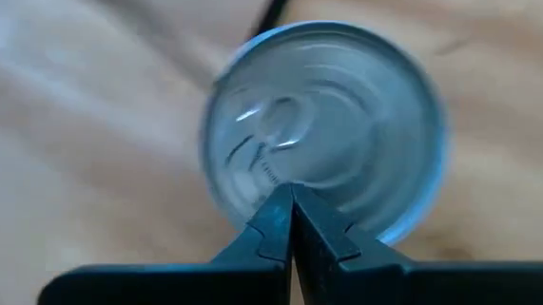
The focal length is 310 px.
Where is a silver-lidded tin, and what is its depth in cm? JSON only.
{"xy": [325, 117], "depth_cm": 11.9}
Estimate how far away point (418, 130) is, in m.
0.115
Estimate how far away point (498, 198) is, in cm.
11.7
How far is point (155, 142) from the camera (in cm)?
14.1
